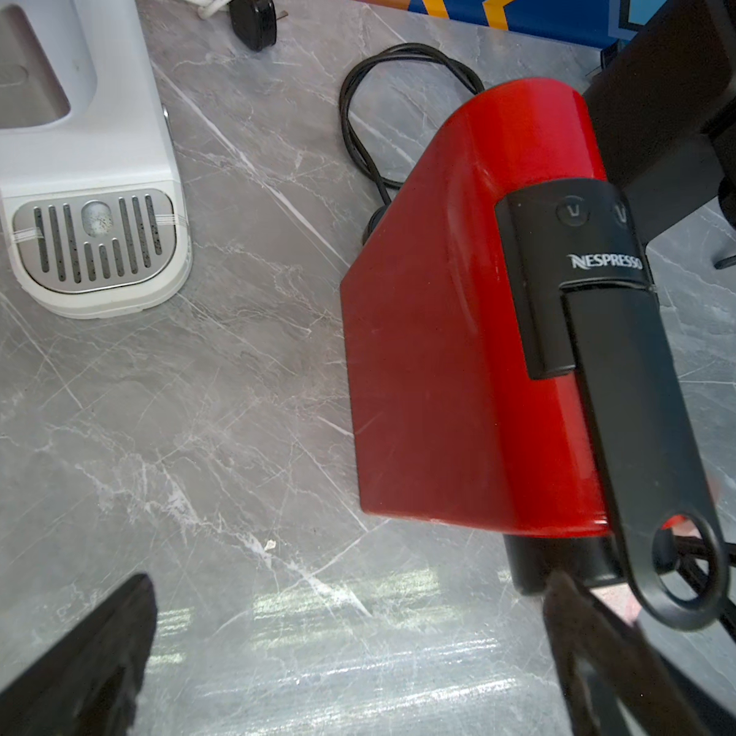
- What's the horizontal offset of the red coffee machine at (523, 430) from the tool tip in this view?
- Right: 0.062 m.
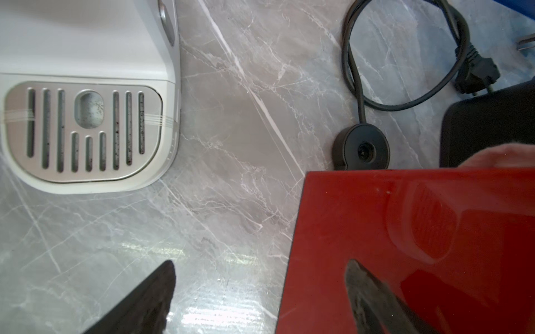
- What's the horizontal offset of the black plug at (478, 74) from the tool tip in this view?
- Right: 0.270 m.
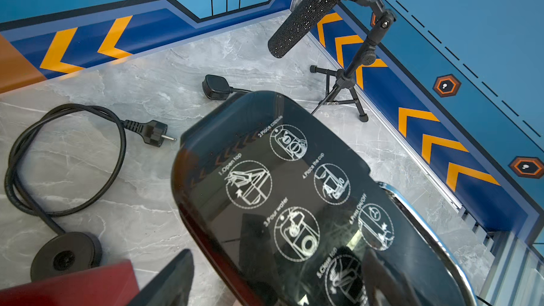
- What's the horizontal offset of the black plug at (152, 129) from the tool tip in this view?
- Left: 0.195 m.
